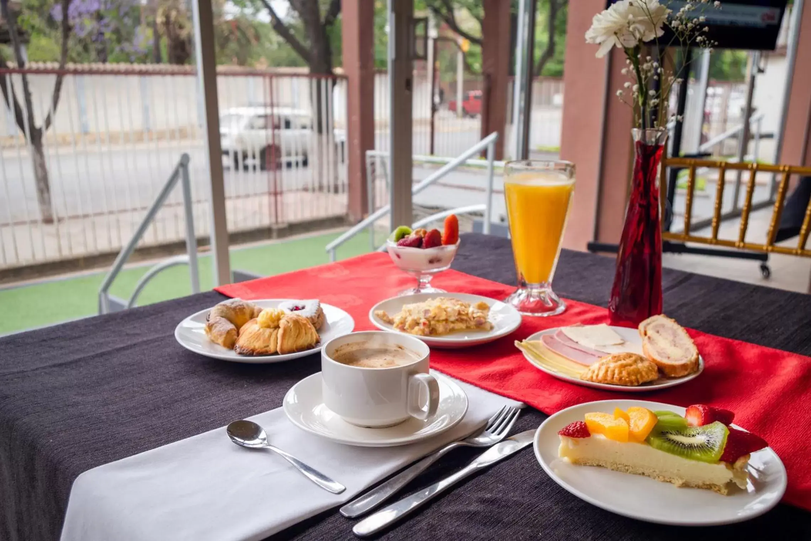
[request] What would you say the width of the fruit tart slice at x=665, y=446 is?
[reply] about 5.0 centimetres
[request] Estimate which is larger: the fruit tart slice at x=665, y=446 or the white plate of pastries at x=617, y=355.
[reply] the white plate of pastries
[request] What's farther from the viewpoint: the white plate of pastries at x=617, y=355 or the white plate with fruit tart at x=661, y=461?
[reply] the white plate of pastries
